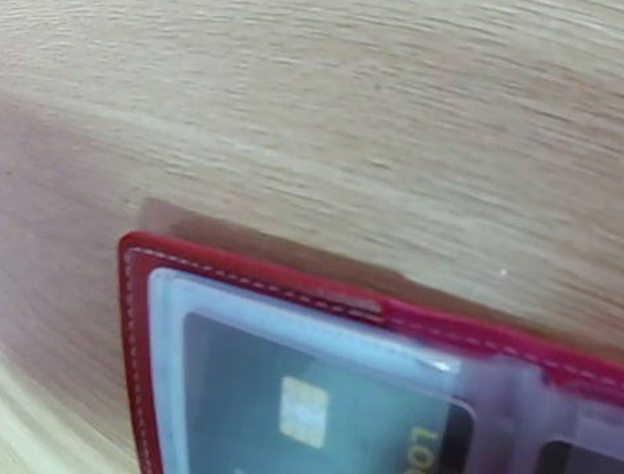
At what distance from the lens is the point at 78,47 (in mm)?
123

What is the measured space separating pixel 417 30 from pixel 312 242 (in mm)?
38

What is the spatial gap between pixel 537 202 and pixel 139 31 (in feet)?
0.287

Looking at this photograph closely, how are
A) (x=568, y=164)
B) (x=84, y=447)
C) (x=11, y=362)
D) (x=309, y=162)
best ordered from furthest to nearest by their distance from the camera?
(x=11, y=362) > (x=84, y=447) > (x=309, y=162) > (x=568, y=164)

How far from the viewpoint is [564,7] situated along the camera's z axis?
2.58 inches

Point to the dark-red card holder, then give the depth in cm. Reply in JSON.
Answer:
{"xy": [299, 293], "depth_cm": 9.0}

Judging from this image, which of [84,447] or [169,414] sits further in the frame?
[84,447]

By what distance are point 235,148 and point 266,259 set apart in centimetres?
2.0

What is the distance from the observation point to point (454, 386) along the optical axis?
0.074m

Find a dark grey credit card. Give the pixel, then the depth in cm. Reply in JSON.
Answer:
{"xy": [259, 459], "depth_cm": 9.7}

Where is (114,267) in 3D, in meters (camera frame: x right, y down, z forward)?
(-0.046, 0.006, 0.125)

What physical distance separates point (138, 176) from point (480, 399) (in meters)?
0.082

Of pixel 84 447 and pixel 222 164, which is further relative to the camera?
pixel 84 447

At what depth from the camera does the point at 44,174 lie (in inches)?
5.41

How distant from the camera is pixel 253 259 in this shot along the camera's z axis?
100mm

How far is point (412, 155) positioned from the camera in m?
0.081

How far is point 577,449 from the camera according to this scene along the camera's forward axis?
0.065 metres

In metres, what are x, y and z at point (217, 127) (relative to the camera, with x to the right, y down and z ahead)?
(-0.018, -0.020, 0.101)

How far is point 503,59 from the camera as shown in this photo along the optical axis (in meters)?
0.071
